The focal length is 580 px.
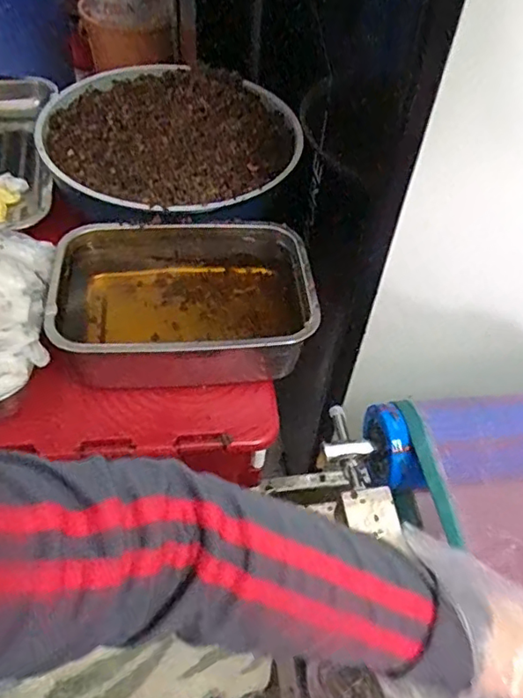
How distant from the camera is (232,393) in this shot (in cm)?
49.7

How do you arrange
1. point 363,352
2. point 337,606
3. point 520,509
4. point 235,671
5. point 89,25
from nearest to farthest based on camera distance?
point 337,606, point 235,671, point 363,352, point 520,509, point 89,25

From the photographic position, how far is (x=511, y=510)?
2.170ft

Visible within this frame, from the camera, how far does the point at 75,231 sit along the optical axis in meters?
0.507

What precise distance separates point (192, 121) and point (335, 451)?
1.137ft

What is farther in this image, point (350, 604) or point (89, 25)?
point (89, 25)

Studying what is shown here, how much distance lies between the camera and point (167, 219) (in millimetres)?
524

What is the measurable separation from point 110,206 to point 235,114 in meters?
0.155

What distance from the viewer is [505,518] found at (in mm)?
655

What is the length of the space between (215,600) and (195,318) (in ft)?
0.954

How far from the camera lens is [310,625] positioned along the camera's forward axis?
0.259m

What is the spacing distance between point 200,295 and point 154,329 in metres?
0.055

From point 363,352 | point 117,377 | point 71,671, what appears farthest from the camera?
point 363,352

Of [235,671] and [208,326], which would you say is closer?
[235,671]

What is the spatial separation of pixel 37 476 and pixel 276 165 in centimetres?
42.8

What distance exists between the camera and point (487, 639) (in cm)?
27.3

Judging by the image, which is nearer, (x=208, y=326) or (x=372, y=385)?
(x=208, y=326)

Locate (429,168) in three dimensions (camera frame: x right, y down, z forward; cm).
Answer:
(11.7, -12.6, 40.5)

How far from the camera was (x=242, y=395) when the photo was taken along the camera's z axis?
49.7 cm

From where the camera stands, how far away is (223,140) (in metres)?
0.561

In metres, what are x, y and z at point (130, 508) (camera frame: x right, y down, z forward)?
(-0.053, 0.065, 0.237)

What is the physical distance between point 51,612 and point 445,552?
0.685 ft

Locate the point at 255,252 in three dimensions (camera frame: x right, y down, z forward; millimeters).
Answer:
(-5, -90, 542)
